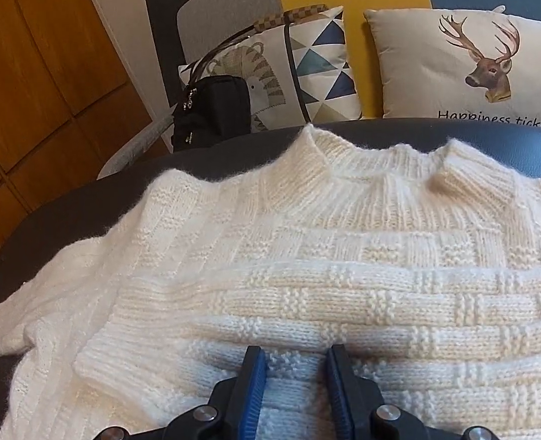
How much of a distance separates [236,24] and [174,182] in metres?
0.760

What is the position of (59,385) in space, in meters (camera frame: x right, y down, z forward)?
(-0.140, 0.097, 0.143)

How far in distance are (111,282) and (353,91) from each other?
0.666 meters

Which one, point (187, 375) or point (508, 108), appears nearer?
point (187, 375)

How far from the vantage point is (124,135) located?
1.324 meters

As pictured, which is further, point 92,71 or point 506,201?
point 92,71

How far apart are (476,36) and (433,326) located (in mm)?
674

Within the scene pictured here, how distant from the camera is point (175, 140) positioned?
0.852 metres

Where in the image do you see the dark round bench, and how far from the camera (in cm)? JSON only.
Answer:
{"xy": [526, 136], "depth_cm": 20.4}

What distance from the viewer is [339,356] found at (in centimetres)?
9.6

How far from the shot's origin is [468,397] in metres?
0.075

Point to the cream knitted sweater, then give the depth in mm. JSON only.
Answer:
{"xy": [401, 243], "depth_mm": 141}

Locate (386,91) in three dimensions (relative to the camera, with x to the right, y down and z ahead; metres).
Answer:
(0.256, -0.304, 0.629)

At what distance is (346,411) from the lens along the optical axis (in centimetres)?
7.0

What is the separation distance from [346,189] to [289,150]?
6.8cm

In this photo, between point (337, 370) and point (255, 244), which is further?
point (255, 244)

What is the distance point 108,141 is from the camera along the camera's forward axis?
4.070ft

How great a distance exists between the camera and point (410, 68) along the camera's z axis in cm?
55.9

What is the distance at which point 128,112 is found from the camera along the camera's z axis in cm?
133.5
